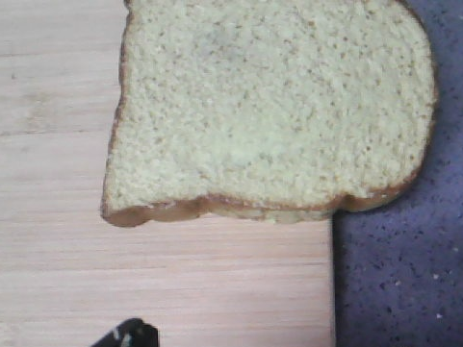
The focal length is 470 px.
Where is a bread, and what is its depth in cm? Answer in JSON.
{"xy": [283, 111], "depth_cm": 20.5}
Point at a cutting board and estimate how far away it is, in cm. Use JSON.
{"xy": [232, 290], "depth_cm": 20.5}
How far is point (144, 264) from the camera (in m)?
0.212
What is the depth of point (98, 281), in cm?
21.1
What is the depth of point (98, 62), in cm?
24.3
